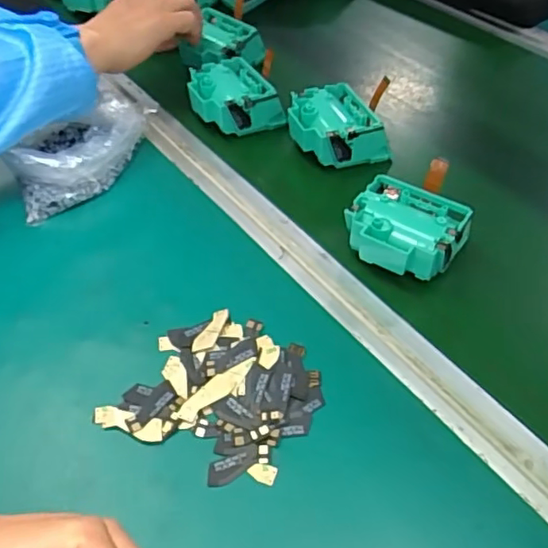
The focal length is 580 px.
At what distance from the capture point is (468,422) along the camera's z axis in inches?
13.16

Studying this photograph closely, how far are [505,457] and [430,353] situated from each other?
0.07m

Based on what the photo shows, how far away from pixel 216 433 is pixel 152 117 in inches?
13.34

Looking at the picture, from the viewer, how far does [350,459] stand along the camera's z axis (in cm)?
31.9

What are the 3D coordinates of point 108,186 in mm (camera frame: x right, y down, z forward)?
(-136, -72, 482)

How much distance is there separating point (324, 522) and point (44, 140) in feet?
1.32

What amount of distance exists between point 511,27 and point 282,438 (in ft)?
2.04

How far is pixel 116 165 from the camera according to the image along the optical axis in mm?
486

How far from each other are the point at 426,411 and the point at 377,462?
0.04 meters

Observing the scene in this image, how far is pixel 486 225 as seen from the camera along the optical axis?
18.62 inches

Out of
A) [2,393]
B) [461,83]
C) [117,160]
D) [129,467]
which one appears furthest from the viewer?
[461,83]

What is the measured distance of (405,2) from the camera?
786 millimetres

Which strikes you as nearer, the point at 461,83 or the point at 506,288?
the point at 506,288

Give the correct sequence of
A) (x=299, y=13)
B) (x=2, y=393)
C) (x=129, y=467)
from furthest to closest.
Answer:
(x=299, y=13)
(x=2, y=393)
(x=129, y=467)

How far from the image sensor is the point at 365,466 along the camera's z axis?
1.038ft

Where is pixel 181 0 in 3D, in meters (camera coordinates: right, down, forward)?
(-0.086, -0.254, 0.543)

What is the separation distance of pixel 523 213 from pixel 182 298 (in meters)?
0.30

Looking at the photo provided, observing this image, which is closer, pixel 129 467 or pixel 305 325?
pixel 129 467

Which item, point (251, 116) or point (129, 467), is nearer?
point (129, 467)

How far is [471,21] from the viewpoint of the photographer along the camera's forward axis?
2.432 ft

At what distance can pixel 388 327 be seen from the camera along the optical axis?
382 mm

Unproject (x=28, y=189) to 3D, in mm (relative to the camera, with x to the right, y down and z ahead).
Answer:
(-190, -66, 453)

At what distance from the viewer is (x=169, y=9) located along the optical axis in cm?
53.7
